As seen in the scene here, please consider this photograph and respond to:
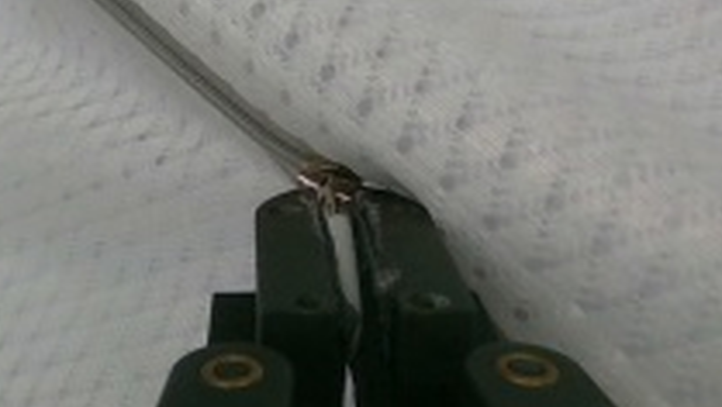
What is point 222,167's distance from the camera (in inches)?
5.13

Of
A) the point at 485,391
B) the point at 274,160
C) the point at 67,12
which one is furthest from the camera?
the point at 67,12

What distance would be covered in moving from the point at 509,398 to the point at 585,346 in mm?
33

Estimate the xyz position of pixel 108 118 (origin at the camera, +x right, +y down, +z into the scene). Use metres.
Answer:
(-0.050, -0.017, 0.144)

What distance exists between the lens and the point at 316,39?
0.343 ft

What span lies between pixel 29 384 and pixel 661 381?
0.109 meters

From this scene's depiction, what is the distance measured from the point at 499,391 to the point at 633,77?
8.5 centimetres

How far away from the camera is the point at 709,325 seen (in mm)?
101

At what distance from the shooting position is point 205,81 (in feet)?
0.418

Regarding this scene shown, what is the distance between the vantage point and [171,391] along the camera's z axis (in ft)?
0.217

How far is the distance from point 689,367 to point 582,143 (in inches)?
1.58

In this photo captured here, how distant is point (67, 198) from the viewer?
14.6 centimetres

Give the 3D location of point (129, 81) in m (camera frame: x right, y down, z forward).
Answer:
(-0.046, -0.024, 0.145)

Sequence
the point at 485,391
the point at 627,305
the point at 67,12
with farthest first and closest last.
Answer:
the point at 67,12 → the point at 627,305 → the point at 485,391

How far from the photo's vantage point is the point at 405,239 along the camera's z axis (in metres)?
0.091

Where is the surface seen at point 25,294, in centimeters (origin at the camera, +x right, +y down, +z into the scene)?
(-6.6, 1.8, 14.2)

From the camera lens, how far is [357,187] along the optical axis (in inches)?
4.15

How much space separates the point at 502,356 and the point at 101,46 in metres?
0.114

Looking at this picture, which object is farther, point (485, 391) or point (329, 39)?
point (329, 39)

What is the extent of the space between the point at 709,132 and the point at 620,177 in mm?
22

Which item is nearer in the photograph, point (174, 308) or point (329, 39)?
point (329, 39)

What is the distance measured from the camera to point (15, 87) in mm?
158
